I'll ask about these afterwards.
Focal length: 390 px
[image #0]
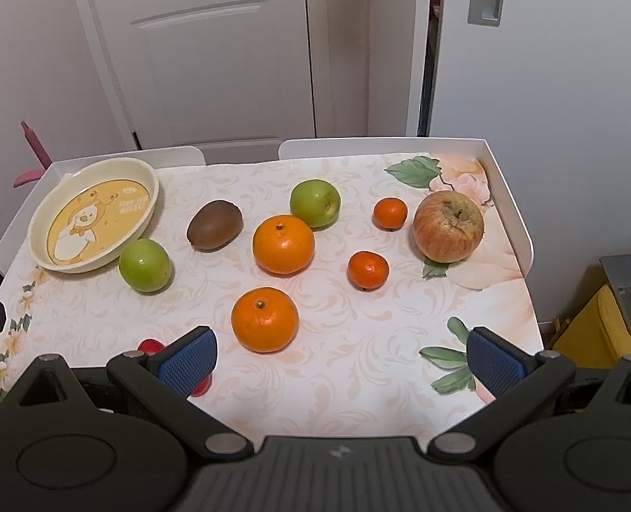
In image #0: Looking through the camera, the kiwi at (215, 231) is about 15.9 in away.
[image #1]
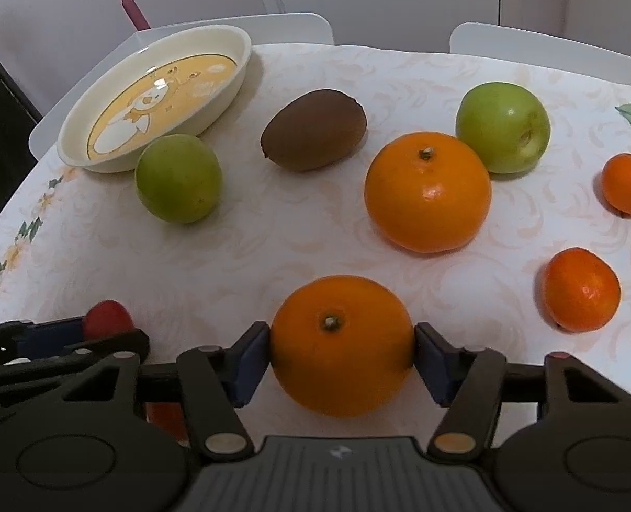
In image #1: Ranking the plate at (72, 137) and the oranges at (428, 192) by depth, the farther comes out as the plate.
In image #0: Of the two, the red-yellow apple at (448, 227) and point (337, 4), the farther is point (337, 4).
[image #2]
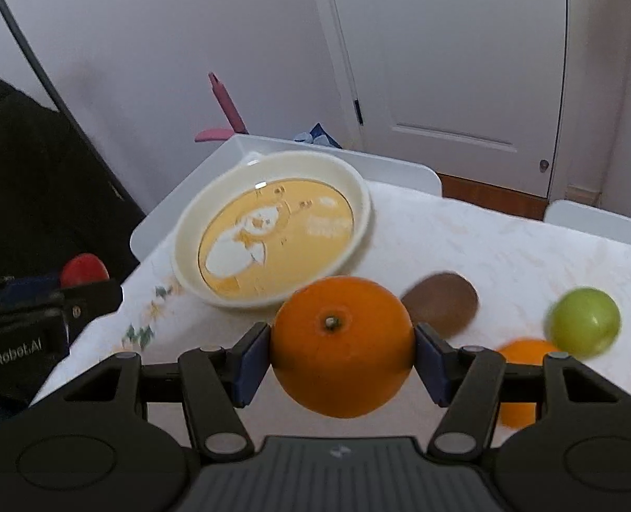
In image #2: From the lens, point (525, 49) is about 34.7 in away.
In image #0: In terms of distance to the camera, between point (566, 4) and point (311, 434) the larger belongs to point (566, 4).
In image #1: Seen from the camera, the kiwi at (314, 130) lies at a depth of 8.5 in.
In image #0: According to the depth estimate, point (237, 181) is 19.3 in from the camera.
